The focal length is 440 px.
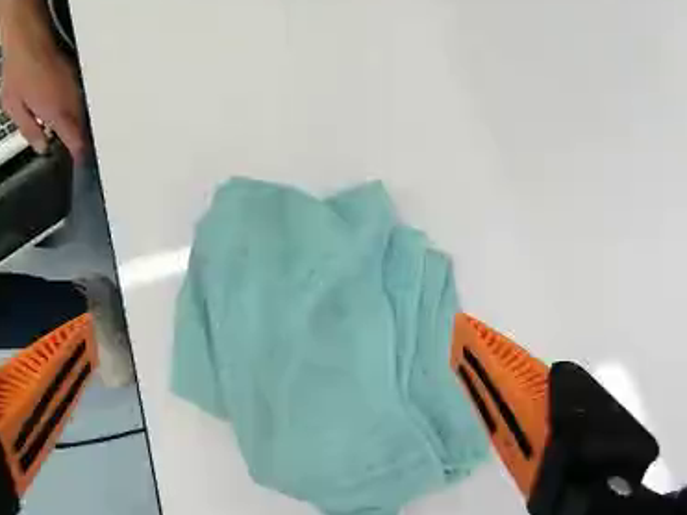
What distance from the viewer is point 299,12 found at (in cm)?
33.6

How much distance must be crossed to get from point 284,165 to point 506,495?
252mm

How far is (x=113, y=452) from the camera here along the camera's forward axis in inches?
41.59

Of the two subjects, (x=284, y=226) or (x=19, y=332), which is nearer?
(x=284, y=226)

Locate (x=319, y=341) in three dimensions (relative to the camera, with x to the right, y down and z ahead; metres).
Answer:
(-0.015, 0.047, 0.255)

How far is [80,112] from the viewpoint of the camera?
436 millimetres

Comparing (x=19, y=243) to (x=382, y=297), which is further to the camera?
(x=19, y=243)

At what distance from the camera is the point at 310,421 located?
24.7 cm

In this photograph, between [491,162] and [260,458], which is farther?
[491,162]

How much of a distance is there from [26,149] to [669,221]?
630 millimetres

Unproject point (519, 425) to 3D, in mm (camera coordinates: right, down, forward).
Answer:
(49, 48, 141)

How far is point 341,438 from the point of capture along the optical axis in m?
0.248

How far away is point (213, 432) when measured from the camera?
295 mm

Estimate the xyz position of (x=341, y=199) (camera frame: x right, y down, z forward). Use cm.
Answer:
(-0.2, -4.0, 30.0)

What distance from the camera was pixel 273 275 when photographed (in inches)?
10.28

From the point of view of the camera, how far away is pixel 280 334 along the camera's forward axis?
0.833ft

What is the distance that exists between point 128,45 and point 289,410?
0.312 m

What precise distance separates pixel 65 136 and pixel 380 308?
1.270 feet

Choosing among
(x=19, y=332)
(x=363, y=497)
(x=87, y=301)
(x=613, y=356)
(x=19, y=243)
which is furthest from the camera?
(x=87, y=301)

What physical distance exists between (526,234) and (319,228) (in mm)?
139

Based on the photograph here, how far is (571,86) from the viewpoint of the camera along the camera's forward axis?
327 millimetres

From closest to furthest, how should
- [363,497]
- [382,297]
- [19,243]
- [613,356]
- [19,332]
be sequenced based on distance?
[363,497] → [382,297] → [613,356] → [19,243] → [19,332]

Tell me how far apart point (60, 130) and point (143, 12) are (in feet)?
0.582
